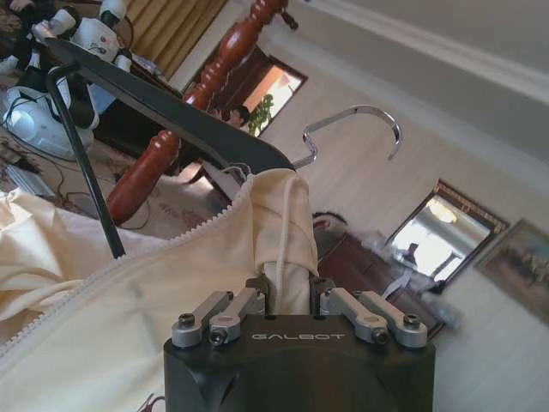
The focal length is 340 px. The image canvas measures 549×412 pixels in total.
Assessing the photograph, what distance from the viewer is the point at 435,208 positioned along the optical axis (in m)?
3.393

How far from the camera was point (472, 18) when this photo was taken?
2.370m

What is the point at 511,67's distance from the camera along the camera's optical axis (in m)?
2.467

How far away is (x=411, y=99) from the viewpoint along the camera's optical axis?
151.70 inches

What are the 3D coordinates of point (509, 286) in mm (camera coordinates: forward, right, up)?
(2942, 2111, -684)

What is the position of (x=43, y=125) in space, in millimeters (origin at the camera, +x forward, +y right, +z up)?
(2172, -1487, 544)

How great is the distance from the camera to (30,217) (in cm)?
54.8

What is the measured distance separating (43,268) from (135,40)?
4946 millimetres

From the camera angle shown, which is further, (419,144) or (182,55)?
(182,55)

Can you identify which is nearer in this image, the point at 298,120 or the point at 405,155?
the point at 405,155

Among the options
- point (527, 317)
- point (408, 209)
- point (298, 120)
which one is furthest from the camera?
point (298, 120)

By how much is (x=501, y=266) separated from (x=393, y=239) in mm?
969

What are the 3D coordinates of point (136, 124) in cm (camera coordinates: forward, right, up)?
(350.2, -140.4, 88.8)

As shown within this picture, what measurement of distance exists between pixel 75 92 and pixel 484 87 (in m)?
3.101

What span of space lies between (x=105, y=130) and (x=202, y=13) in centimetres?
265.9

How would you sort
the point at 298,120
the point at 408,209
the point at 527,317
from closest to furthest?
1. the point at 527,317
2. the point at 408,209
3. the point at 298,120

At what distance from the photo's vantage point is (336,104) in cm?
441.5

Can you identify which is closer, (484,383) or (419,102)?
(484,383)

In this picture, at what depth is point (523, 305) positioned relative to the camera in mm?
2862

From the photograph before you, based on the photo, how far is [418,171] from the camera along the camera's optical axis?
3.638 m

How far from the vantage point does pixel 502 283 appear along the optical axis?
2973mm

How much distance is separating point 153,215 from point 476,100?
2963 millimetres

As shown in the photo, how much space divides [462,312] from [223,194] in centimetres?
273.3
